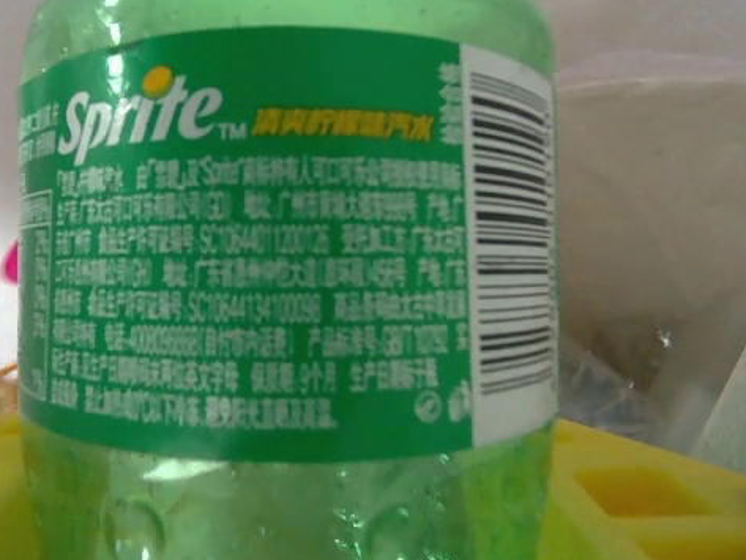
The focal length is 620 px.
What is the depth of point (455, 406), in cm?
6.0
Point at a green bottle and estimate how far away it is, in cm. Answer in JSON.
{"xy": [287, 197], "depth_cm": 5.8}
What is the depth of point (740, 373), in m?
0.25
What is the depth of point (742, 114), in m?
0.24
